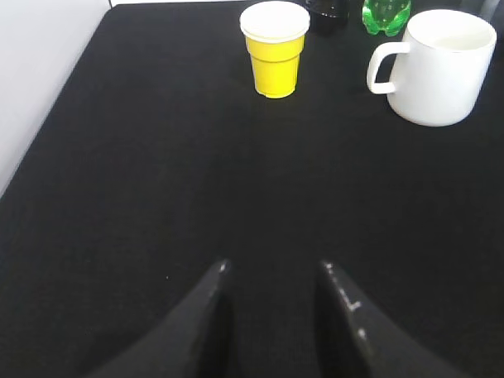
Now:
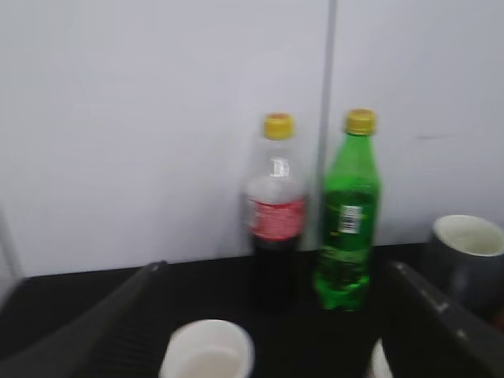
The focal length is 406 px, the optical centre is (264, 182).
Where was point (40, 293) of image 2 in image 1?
[125, 13]
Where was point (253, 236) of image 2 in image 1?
out of view
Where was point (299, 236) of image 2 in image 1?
out of view
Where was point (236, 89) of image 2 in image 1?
out of view
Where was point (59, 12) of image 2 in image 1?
out of view
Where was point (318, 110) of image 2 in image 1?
out of view
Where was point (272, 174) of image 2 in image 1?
out of view
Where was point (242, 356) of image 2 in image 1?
[299, 19]
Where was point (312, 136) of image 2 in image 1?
out of view
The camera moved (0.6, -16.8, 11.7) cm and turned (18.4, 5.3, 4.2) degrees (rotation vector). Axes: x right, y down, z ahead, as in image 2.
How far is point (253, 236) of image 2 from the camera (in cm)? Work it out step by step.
Match in image 1: out of view, so can't triangulate
Estimated depth ≈ 44.8 cm
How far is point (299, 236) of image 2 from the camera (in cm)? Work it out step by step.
Match in image 1: out of view, so can't triangulate
Estimated depth ≈ 44.8 cm
